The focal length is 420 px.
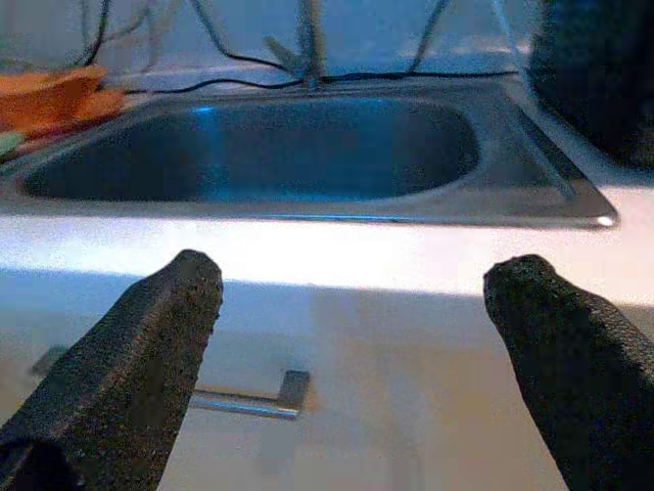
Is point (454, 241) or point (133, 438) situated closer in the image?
point (133, 438)

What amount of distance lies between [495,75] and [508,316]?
23.79 inches

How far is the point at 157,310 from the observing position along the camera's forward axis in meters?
0.07

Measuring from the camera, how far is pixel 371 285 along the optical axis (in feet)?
0.64

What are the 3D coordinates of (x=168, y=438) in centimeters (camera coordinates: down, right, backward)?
(3.5, -2.8, -7.2)

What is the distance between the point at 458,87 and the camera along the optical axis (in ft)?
1.84

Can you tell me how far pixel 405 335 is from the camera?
202 mm

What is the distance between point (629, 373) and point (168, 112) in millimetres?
647

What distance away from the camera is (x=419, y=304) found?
0.19 meters

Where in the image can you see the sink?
[267, 153]

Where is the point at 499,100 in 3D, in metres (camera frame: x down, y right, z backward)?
(-0.165, 0.205, -0.488)

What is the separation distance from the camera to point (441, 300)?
0.616ft

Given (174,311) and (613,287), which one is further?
(613,287)

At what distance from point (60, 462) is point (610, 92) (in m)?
0.36

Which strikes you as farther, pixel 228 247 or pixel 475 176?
pixel 475 176

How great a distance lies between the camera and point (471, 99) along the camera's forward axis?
50.8 centimetres

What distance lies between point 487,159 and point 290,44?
1.407ft

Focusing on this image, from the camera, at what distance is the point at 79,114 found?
1.843 ft
